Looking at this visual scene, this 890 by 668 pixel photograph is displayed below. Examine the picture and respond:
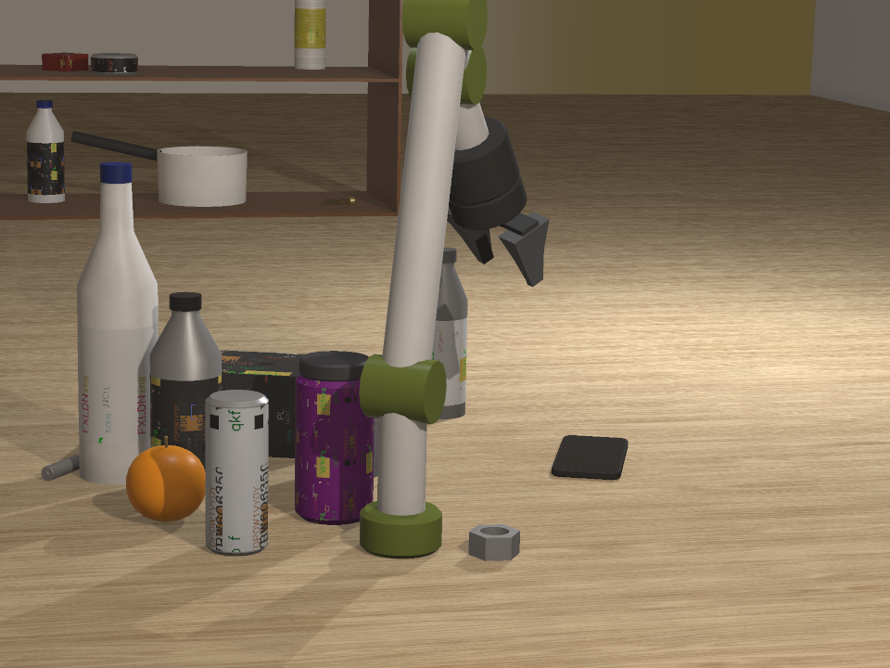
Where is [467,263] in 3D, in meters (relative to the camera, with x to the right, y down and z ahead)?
(0.036, -0.113, 3.237)

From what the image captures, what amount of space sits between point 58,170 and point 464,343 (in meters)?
1.77

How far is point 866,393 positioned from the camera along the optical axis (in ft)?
7.77

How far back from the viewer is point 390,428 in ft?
5.59

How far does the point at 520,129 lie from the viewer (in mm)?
5423

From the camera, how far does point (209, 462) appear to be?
1.70 metres

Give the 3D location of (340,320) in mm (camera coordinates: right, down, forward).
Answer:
(-141, -18, 2743)

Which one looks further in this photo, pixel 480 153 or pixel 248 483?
pixel 480 153

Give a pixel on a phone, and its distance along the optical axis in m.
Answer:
[591,457], 2.023 m

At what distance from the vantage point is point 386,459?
1.71 metres

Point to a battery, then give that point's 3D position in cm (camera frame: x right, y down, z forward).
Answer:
(60, 468), at (-36.7, 12.8, 193.4)

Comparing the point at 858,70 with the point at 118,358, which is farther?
the point at 858,70

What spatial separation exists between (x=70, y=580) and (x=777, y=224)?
2335mm

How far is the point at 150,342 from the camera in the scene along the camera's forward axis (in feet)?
6.28

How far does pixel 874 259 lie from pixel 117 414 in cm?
179.0

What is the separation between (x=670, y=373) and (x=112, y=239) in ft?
2.70

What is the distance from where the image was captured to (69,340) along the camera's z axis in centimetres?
257.7

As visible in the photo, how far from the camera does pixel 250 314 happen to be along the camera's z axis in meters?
2.77

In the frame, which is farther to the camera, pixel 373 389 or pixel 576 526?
pixel 576 526
